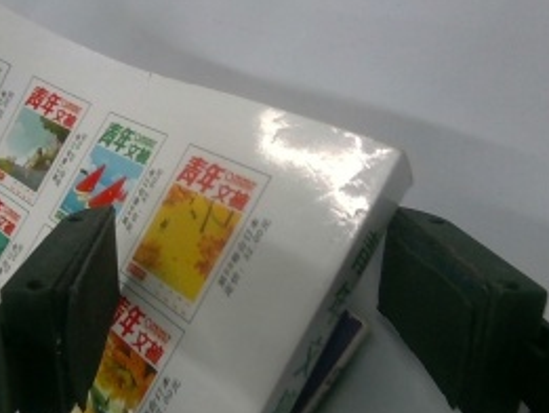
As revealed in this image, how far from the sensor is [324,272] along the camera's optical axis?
7.7 cm

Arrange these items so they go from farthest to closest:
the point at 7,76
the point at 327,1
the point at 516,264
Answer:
1. the point at 327,1
2. the point at 7,76
3. the point at 516,264

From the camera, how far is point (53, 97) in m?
0.120

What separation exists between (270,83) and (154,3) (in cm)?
7.9

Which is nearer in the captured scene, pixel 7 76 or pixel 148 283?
pixel 148 283

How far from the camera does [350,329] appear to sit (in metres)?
0.105

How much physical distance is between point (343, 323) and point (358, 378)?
1.7cm

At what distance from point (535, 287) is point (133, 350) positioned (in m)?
0.067

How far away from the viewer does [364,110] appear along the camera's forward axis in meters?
0.135

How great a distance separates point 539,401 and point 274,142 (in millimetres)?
56

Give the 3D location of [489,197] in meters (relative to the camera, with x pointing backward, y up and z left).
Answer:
(-0.115, 0.002, -0.050)

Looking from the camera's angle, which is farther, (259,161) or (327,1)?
(327,1)

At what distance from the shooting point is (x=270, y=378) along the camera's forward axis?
3.04 inches

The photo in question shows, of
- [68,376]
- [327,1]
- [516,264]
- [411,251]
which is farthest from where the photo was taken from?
[327,1]

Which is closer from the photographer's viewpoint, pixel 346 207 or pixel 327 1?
pixel 346 207

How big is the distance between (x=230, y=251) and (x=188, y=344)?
18 mm

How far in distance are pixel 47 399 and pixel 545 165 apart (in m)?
0.114

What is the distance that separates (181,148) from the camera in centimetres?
9.3

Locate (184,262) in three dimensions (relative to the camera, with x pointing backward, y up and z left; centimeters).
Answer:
(-9.5, -1.2, 1.9)

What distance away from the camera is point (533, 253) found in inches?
4.26

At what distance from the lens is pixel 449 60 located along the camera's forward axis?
0.131 meters

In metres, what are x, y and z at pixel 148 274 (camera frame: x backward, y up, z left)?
(-0.088, -0.013, 0.025)

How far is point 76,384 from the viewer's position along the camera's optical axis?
66mm
